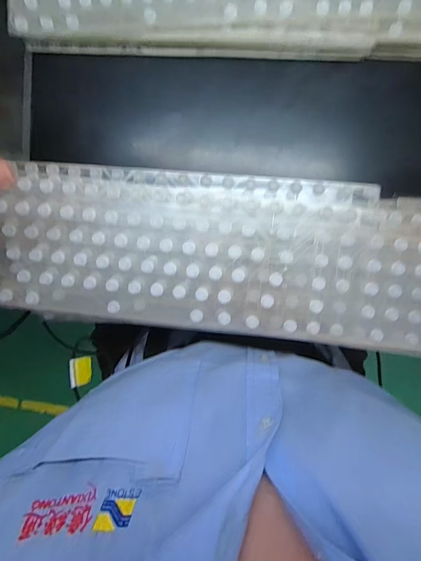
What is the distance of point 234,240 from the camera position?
273 mm

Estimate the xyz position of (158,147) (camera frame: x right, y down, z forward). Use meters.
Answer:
(-0.052, -0.135, 0.334)

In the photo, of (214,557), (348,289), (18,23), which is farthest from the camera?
(18,23)

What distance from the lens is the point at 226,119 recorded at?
0.32m

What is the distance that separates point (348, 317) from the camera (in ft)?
0.90

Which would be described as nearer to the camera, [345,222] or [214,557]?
[214,557]

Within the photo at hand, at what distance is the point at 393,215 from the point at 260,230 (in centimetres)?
11.0

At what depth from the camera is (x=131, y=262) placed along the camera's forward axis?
0.29 metres

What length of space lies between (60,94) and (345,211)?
30.1cm

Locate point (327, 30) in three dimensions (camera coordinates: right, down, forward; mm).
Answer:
(104, -222, 276)

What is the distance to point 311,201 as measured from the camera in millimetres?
273

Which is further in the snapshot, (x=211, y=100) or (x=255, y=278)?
(x=211, y=100)

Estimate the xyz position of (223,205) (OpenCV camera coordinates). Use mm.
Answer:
(11, -62, 270)

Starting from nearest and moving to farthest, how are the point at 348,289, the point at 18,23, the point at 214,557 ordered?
the point at 214,557 → the point at 348,289 → the point at 18,23

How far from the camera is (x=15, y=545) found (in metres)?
0.19

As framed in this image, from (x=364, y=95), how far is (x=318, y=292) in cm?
19.9

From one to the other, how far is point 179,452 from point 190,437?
0.01 m

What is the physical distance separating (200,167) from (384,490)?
0.969ft

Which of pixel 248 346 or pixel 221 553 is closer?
pixel 221 553

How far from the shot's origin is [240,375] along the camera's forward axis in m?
0.30

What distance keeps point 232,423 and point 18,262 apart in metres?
0.22

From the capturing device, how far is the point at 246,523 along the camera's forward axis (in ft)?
0.61

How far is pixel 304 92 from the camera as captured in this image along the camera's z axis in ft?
1.00
